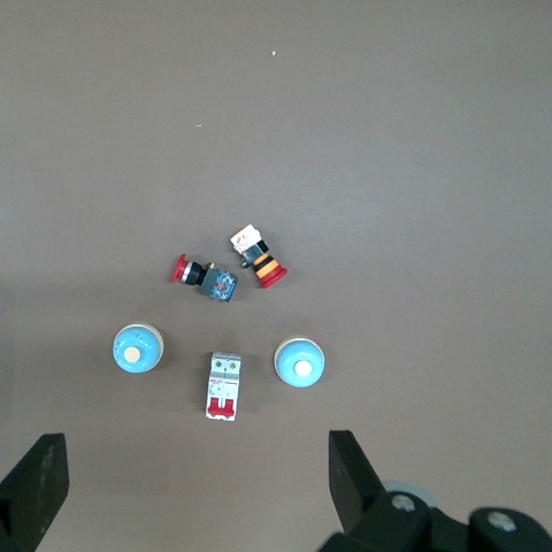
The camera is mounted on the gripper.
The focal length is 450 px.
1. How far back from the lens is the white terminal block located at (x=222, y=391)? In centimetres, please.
52.5 cm.
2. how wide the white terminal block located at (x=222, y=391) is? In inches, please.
1.4 in.
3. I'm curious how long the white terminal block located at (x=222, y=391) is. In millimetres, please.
77 mm.
